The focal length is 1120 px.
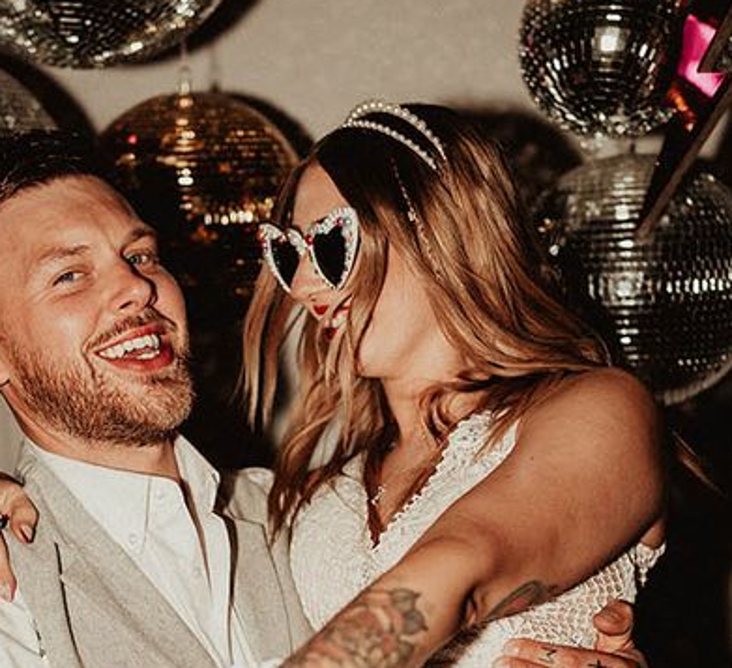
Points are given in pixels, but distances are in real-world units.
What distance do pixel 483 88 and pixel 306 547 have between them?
5.29 ft

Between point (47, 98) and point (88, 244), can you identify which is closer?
point (88, 244)

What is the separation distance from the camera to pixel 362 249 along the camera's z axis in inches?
81.2

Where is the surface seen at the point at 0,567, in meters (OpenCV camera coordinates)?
(-0.59, 0.38, 1.78)

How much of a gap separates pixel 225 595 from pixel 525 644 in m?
0.56

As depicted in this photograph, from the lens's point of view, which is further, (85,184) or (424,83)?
(424,83)

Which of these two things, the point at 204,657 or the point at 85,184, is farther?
the point at 85,184

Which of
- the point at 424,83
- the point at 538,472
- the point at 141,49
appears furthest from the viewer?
the point at 424,83

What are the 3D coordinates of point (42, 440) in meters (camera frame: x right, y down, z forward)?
(-0.62, 0.20, 2.08)

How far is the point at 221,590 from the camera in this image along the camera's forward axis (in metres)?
2.02

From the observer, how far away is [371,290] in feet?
6.78

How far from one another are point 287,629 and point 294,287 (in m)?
0.62

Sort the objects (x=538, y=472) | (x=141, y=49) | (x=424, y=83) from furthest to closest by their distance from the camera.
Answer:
(x=424, y=83), (x=141, y=49), (x=538, y=472)

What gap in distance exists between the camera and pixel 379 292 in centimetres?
207

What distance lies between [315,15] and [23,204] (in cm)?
143

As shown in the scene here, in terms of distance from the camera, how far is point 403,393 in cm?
220

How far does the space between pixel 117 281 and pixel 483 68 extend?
1534 mm

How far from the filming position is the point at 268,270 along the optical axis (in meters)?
2.37

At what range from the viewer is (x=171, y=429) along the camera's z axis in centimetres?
204

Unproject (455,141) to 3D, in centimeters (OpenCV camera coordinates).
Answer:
(17, -36, 212)

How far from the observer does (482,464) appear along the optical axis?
1.84m

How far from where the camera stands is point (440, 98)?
3215mm

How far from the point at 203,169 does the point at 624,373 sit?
1038 mm
